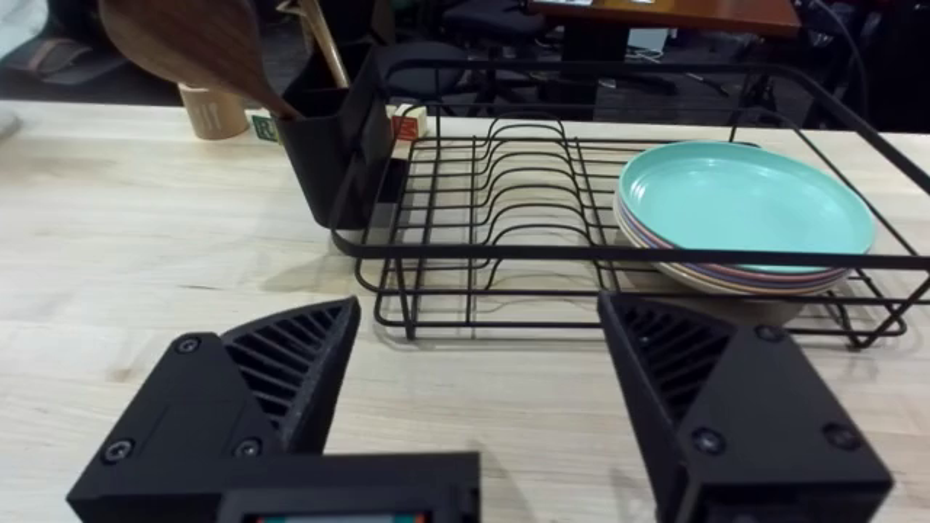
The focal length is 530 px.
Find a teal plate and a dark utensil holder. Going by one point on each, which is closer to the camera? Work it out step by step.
Teal plate: pixel (721, 195), depth ≈ 43.5 cm
Dark utensil holder: pixel (337, 140), depth ≈ 36.7 cm
Compare the depths: 36.7 < 43.5
Closer: dark utensil holder
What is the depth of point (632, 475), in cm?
29.8
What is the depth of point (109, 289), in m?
0.414
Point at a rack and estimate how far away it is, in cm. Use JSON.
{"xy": [491, 201], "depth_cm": 50.4}
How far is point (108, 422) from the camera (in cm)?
32.5
